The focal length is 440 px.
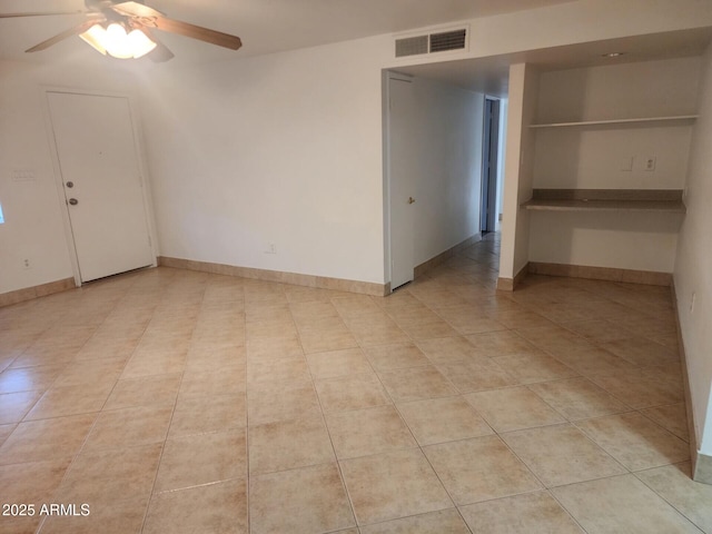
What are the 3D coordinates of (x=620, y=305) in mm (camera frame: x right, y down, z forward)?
(2392, 347, 3998)

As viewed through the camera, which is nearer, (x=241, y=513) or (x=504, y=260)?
(x=241, y=513)

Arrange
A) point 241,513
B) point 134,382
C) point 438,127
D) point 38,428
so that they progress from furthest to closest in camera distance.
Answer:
point 438,127
point 134,382
point 38,428
point 241,513

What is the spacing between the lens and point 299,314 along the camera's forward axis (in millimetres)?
4078

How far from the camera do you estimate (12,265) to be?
179 inches

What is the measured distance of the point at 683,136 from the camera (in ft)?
13.6

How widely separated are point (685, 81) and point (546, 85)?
3.91 ft

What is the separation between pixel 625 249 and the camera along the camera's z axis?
461 centimetres

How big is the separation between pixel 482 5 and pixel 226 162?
124 inches

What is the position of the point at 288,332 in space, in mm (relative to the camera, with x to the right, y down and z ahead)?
(-561, 542, 3682)

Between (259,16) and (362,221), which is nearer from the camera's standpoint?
(259,16)

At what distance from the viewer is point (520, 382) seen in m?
2.76

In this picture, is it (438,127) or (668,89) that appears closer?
(668,89)

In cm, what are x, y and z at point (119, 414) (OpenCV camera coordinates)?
(-137, 86, 256)

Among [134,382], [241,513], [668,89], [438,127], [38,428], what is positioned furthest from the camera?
[438,127]

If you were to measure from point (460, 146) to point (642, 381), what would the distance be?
394 centimetres

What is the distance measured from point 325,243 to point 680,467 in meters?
3.44

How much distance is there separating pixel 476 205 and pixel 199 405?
538cm

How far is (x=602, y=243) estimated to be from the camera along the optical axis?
472 cm

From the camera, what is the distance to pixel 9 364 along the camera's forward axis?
3.25 meters

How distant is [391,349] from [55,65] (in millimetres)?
4545

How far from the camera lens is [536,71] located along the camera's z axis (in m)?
4.34

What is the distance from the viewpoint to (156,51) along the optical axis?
2.83m
